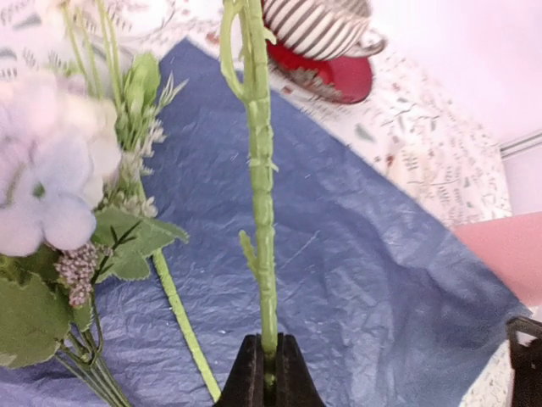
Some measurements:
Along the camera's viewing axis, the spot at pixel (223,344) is 18 centimeters out.
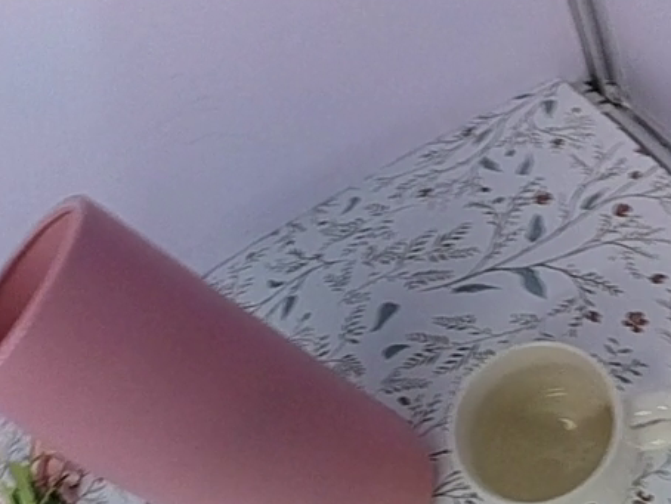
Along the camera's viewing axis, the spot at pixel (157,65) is 45 centimeters out.
